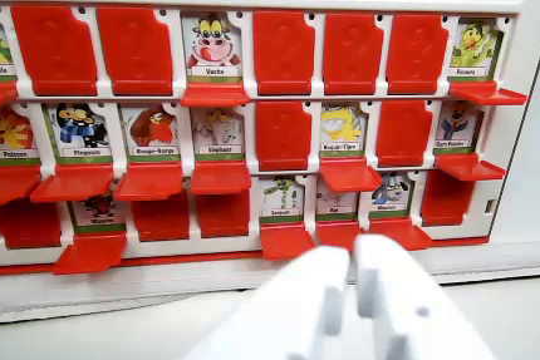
The width across the card at pixel <476, 49> works out to 24 mm.
Between the card at pixel <476, 49> and the cow at pixel <215, 45>, the distance is 128 mm.
Seen from the camera, the card at pixel <476, 49> lies at a depth of 217 mm.
